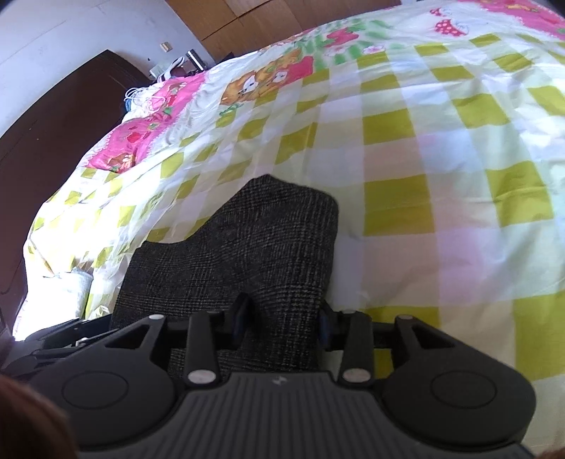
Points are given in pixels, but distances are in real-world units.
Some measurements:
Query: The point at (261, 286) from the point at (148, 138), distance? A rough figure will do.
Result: 84 centimeters.
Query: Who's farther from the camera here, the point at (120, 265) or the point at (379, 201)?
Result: The point at (120, 265).
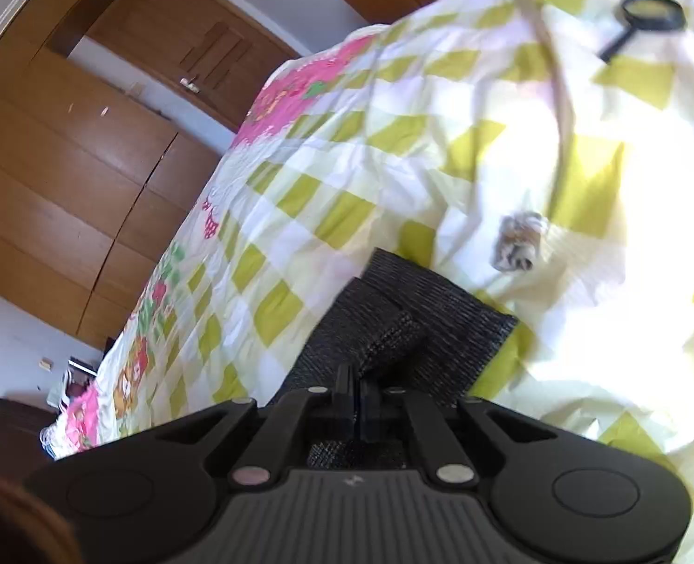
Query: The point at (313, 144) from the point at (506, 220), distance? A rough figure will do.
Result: 34 centimeters.
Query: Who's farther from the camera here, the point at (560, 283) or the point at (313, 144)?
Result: The point at (313, 144).
